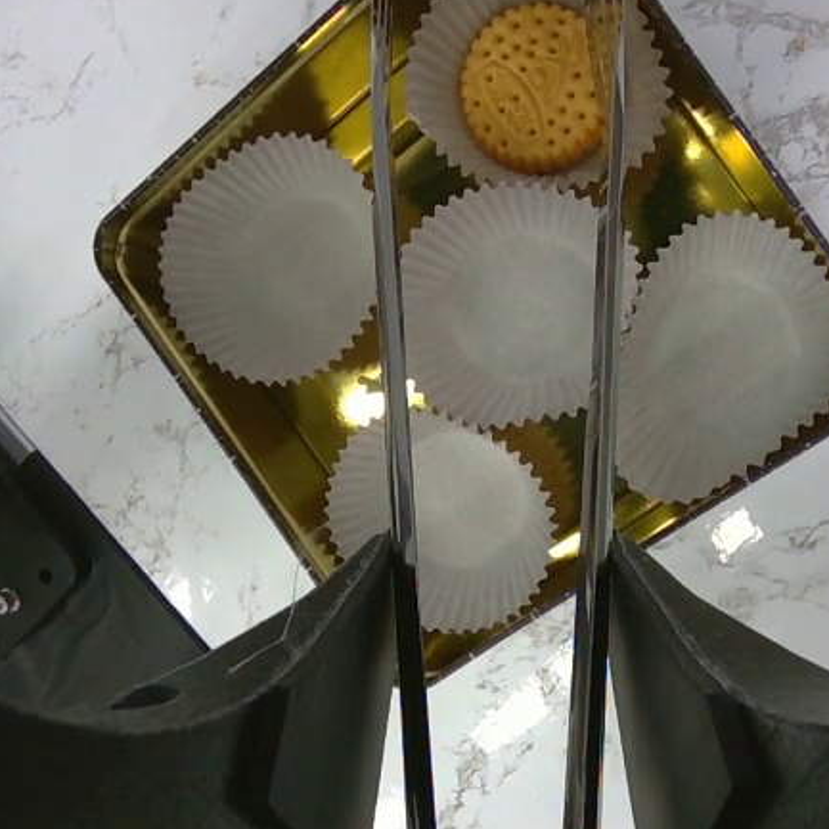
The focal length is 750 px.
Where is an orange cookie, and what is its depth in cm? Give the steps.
Position in the image: (527, 77)
Endpoints: (464, 102), (592, 79)
Size in the image = sqrt((592 - 464)^2 + (102 - 79)^2) = 130 px
Actual size ≈ 4.0 cm
Depth = focal length * actual size / size in the image = 750 * 4.0 / 130 = 23.1 cm
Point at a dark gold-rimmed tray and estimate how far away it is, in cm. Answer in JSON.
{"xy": [286, 431], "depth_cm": 24.2}
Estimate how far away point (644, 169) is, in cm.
21.2
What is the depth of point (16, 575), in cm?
29.5
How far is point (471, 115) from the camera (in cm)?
23.2
